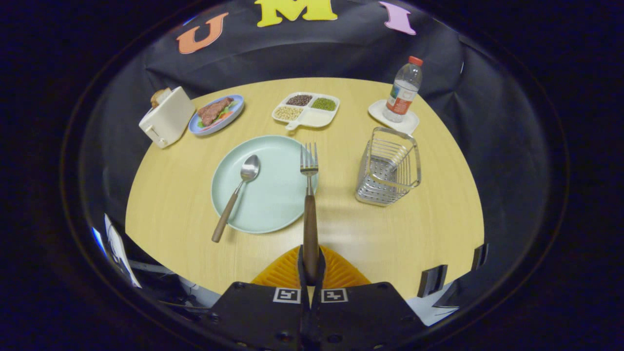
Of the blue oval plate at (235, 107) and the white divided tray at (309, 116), the blue oval plate is taller.
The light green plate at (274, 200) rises 2.9 centimeters from the work surface.
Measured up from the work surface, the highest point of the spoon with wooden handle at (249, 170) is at 4.9 centimeters.
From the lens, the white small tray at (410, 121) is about 36.1 centimeters away.
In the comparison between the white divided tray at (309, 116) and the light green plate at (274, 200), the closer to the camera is the light green plate.
